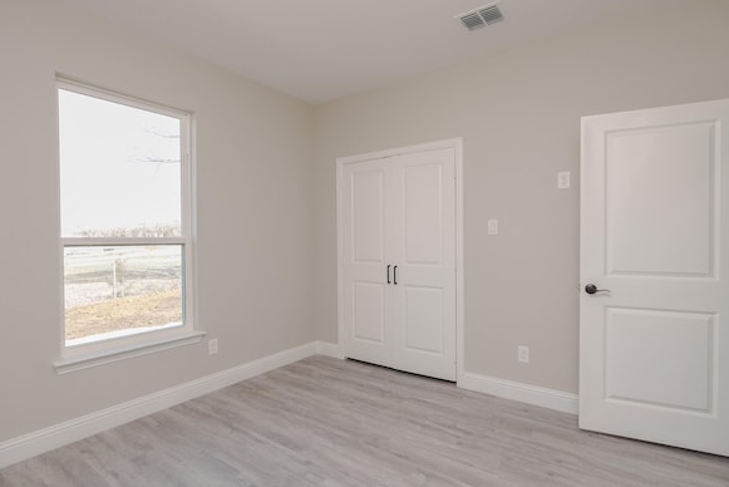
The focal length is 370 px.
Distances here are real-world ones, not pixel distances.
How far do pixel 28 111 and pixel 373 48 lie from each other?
2.36 meters

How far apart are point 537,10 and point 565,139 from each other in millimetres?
906

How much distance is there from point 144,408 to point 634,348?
3.43 meters

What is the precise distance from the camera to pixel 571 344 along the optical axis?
276cm

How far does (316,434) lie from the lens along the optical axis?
2.47 metres

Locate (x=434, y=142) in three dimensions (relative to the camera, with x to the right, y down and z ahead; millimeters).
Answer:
(644, -922, 3381)

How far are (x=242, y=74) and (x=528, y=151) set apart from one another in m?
2.63

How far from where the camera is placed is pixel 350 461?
2.18 meters

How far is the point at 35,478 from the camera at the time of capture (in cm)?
204

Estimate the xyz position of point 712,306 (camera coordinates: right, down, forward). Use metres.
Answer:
(2.05, 0.37, 2.16)

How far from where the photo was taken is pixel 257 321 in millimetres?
3639

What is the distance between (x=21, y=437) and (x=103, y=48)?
254 cm

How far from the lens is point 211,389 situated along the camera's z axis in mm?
3199

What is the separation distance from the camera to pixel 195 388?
10.1 feet

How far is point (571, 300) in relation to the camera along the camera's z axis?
9.04 feet

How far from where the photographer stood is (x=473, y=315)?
320 cm

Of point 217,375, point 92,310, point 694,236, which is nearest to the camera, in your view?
point 694,236

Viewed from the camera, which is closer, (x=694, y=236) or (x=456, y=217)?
(x=694, y=236)

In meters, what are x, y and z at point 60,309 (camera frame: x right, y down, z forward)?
(-1.96, 0.43, 2.41)

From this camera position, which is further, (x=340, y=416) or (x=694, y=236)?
(x=340, y=416)

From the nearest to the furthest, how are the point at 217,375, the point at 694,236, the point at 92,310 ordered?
the point at 694,236
the point at 92,310
the point at 217,375

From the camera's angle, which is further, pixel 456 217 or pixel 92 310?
pixel 456 217

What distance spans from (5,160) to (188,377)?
193 centimetres
